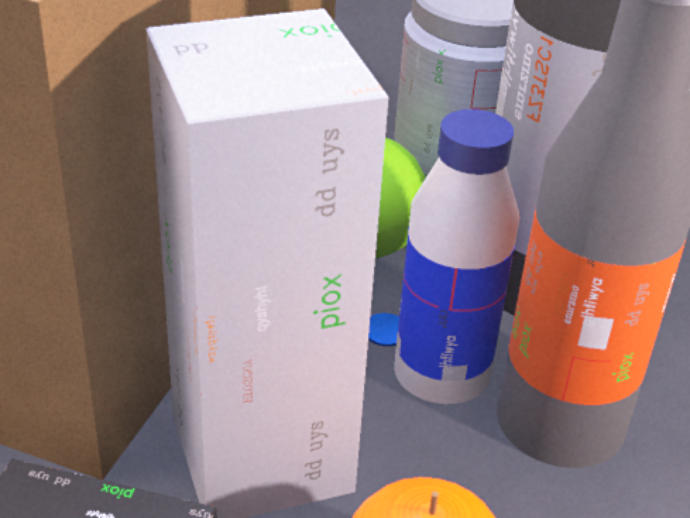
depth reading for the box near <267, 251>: 37.5 centimeters
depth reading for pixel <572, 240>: 42.2 centimeters
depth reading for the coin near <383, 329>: 55.4 centimeters
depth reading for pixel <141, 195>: 43.6 centimeters
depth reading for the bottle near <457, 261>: 46.6 centimeters
